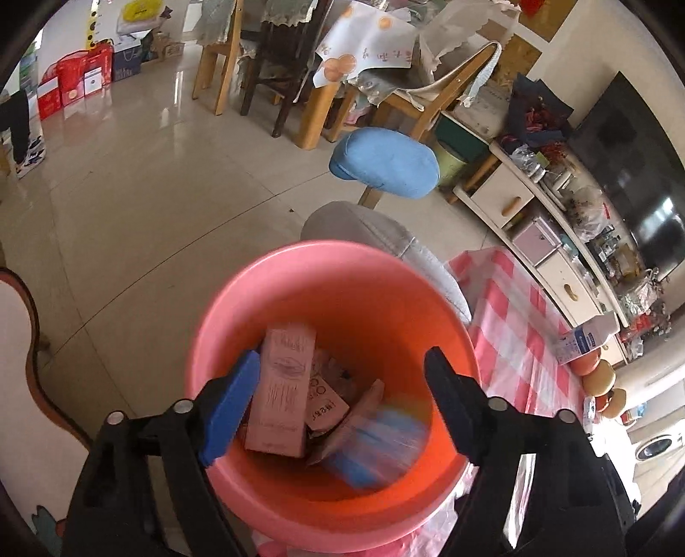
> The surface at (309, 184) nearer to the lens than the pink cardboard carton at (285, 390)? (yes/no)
no
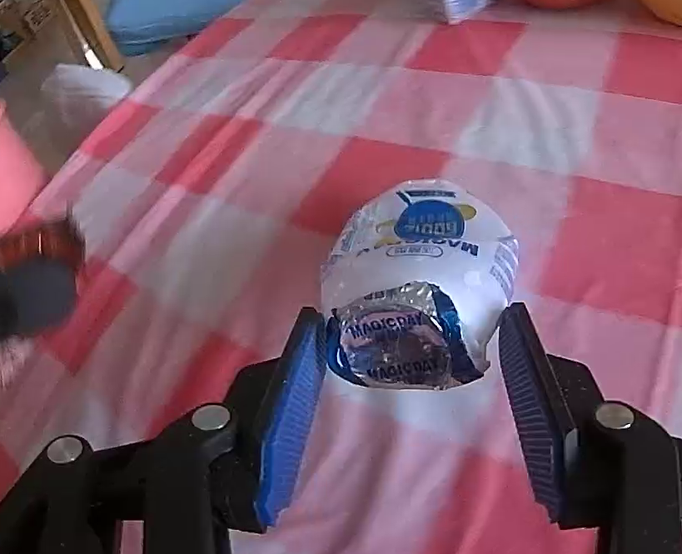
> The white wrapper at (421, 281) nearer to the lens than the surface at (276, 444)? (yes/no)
no
